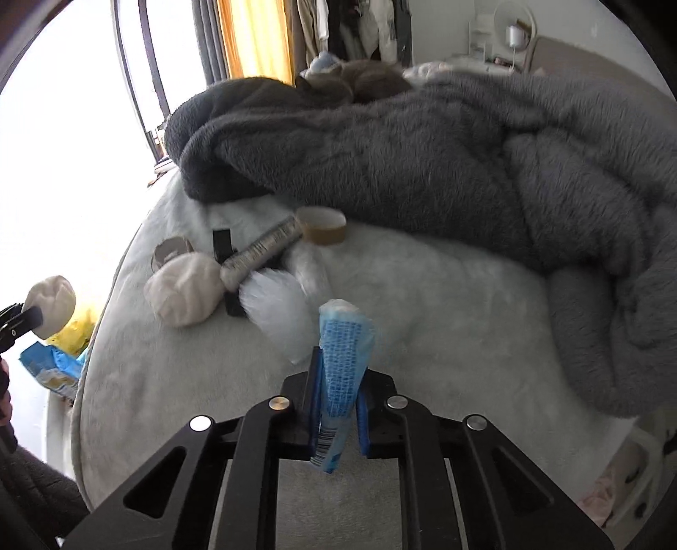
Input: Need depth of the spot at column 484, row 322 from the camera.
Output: approximately 17.9 centimeters
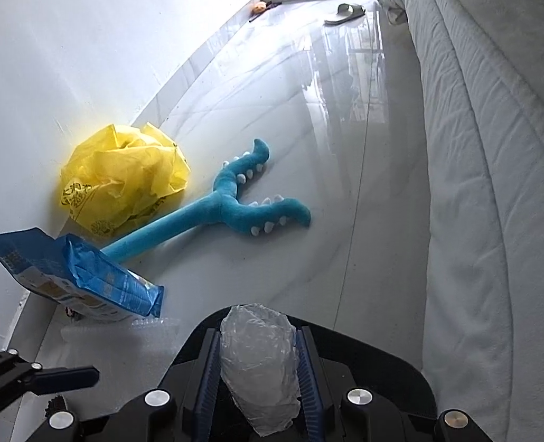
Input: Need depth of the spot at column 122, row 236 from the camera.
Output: approximately 73.4 centimeters
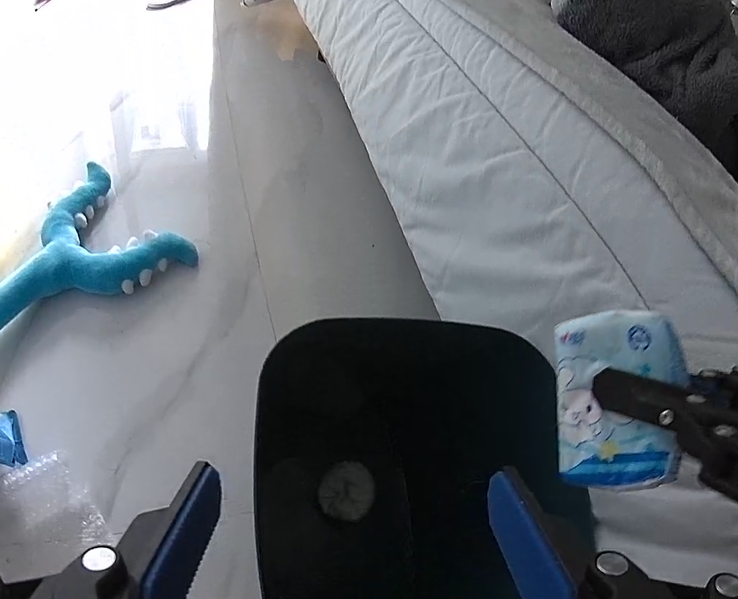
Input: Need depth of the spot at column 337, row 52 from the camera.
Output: approximately 62.6 centimeters
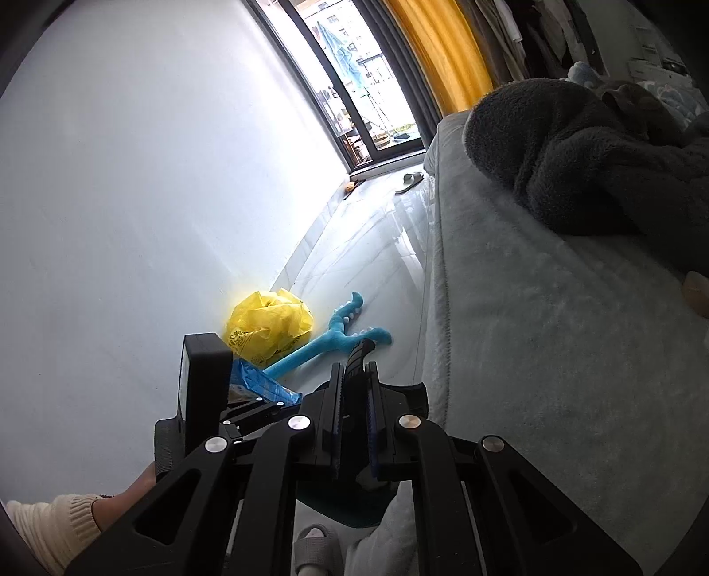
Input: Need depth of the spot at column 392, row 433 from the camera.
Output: approximately 7.4 centimeters
